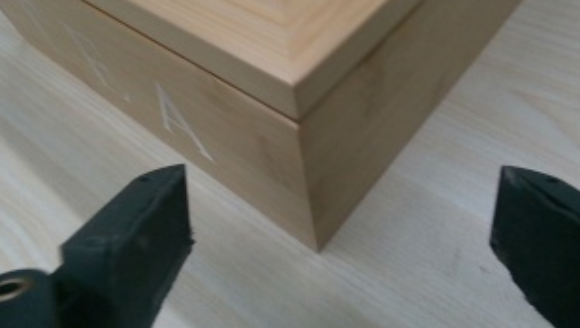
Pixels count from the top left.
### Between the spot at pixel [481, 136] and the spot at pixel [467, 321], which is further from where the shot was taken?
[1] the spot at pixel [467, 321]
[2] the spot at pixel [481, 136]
2

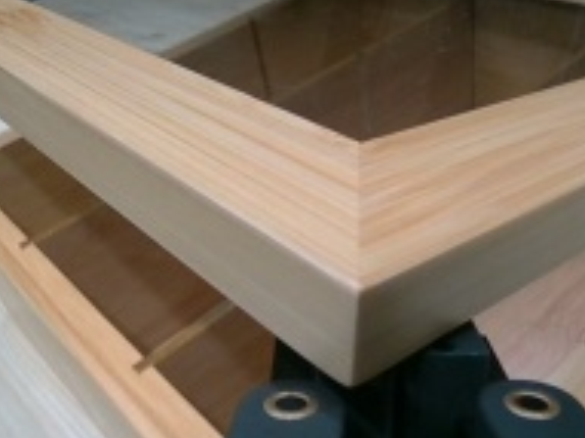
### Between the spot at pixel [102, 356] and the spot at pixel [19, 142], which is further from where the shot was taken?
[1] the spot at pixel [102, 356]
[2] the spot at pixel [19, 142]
2

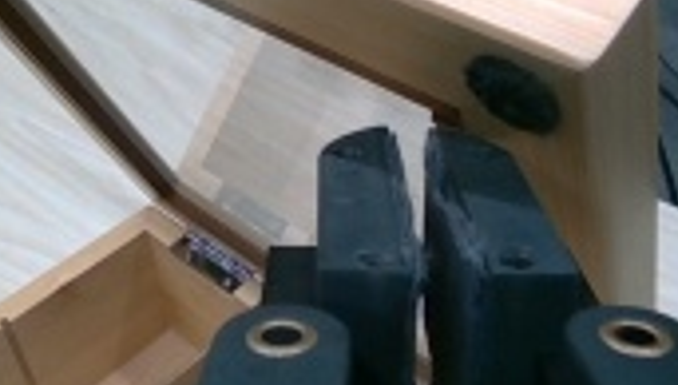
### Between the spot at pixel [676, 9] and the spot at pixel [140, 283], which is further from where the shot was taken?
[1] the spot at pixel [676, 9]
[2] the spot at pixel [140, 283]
1

